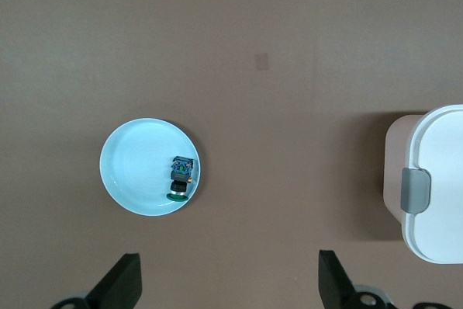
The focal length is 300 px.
The gripper's remaining advance to be level with the light blue plate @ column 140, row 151 is 40.1 cm.
To face the light blue plate head-on, the hand should translate 19.7 cm left and 1.2 cm up.
